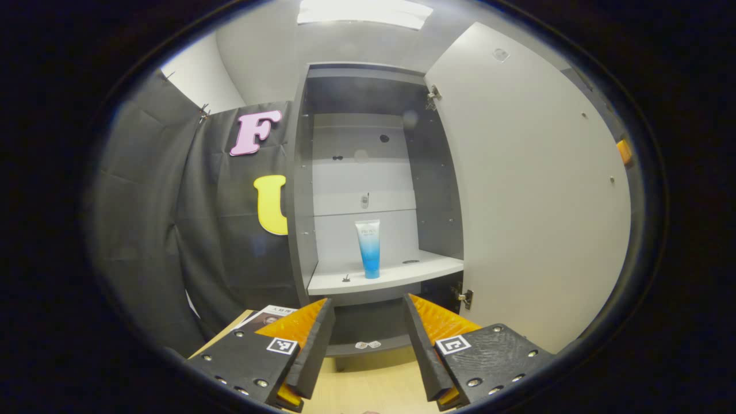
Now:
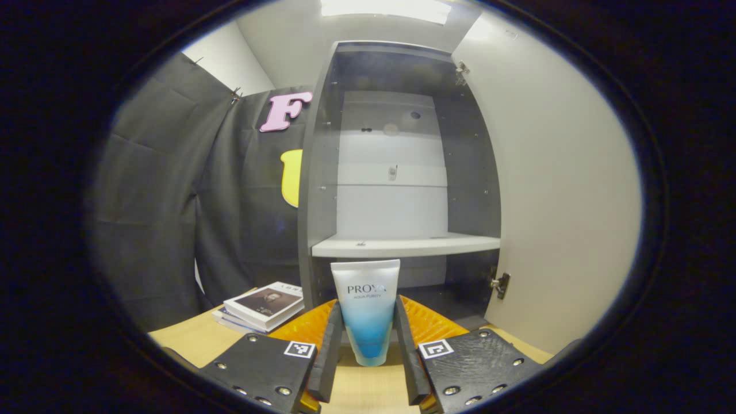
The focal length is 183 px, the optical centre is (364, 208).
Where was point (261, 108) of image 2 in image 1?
[230, 129]
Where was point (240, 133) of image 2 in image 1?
[210, 157]
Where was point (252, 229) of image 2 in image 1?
[234, 256]
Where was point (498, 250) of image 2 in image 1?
[462, 271]
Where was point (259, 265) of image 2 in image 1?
[246, 290]
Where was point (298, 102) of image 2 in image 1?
[266, 122]
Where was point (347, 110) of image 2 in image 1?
[318, 137]
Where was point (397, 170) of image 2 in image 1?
[369, 197]
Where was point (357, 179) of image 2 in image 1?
[332, 209]
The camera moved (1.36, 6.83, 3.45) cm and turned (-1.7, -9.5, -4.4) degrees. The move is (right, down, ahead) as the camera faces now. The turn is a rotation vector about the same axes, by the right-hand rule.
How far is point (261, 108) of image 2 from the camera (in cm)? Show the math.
Match in image 1: (230, 129)
Lens distortion: too large to triangulate
Depth ≈ 66.4 cm
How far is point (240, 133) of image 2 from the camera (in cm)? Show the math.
Match in image 1: (210, 157)
Lens distortion: too large to triangulate
Depth ≈ 62.8 cm
